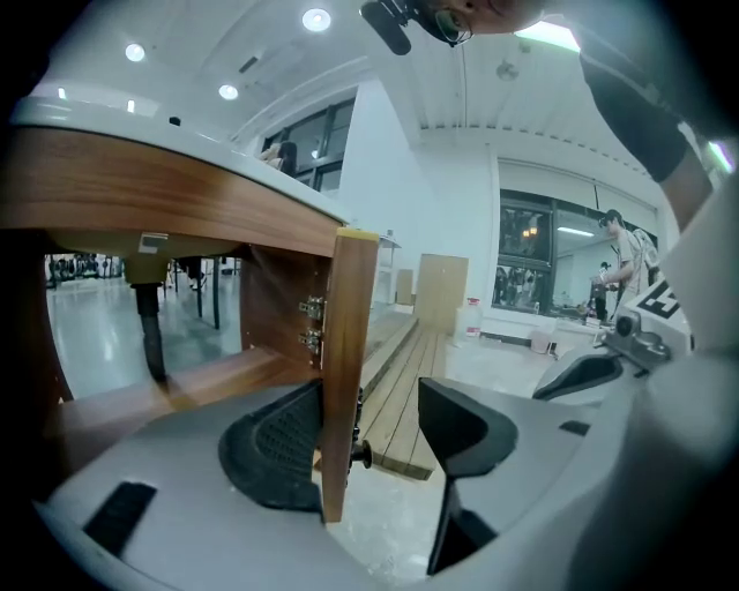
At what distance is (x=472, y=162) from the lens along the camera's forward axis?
6.186ft

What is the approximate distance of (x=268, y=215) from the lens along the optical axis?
0.617ft

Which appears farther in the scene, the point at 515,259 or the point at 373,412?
the point at 515,259

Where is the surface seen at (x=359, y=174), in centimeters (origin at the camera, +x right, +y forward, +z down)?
(-19.1, 256.9, -192.9)

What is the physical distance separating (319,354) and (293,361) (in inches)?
3.49

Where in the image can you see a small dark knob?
(360, 454)

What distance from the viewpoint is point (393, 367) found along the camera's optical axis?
1.04m

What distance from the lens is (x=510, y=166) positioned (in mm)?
1784

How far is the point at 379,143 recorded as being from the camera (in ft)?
7.83

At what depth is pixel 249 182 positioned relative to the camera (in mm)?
154

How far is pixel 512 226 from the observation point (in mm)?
1942

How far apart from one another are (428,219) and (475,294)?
1.17 meters

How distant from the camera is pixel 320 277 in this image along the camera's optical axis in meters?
0.33

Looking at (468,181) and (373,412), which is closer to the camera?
(373,412)

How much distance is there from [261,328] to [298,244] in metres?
0.32

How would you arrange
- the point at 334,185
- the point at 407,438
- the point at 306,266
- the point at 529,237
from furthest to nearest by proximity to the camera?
the point at 334,185 → the point at 529,237 → the point at 407,438 → the point at 306,266

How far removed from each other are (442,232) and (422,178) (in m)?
0.87

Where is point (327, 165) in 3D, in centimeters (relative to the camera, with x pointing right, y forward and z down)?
(-92.0, 313.5, -263.8)
